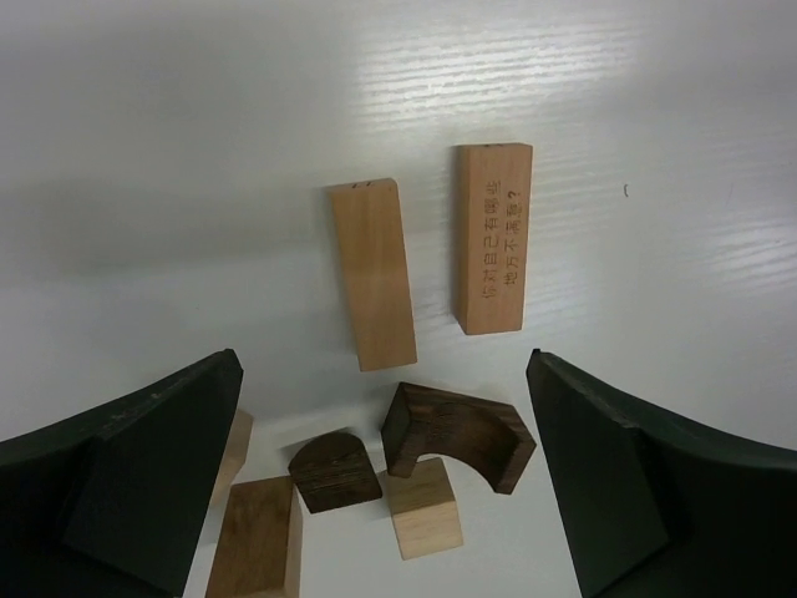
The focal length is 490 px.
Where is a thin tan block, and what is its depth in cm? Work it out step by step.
Position in the image: (493, 171)
Endpoints: (493, 332), (496, 145)
Apparent size = √((496 − 493)² + (332 − 145)²) = 187 px
Actual size ≈ 7.4 cm
Distance = focal length × actual size / apparent size = 490 × 7.4 / 187 = 19.4 cm
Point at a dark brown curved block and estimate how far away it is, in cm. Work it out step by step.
Position in the image: (482, 432)
Endpoints: (383, 426), (531, 455)
Apparent size = √((531 − 383)² + (455 − 426)²) = 151 px
Actual size ≈ 6.6 cm
Distance = focal length × actual size / apparent size = 490 × 6.6 / 151 = 21.4 cm
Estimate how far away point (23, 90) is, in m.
0.16
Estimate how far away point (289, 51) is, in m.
0.17
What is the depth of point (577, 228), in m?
0.21
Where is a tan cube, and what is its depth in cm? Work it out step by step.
Position in the image: (421, 498)
Endpoints: (392, 515), (454, 501)
Apparent size = √((454 − 392)² + (515 − 501)²) = 64 px
Actual size ≈ 2.8 cm
Distance = focal length × actual size / apparent size = 490 × 2.8 / 64 = 21.4 cm
